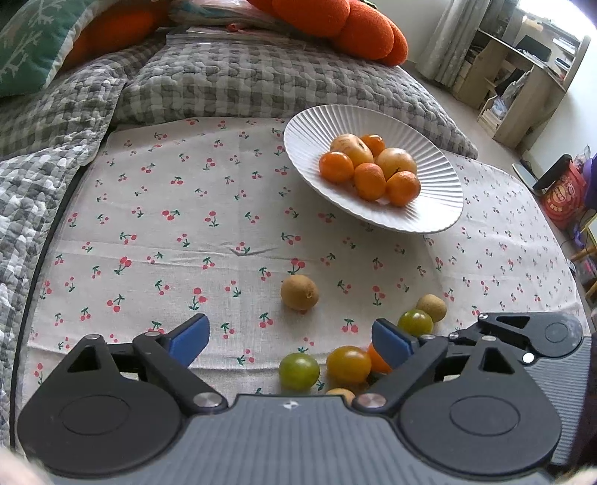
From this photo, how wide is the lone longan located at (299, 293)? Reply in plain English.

Roughly 30 millimetres.

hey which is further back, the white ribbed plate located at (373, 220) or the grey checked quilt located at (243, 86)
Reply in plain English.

It would be the grey checked quilt.

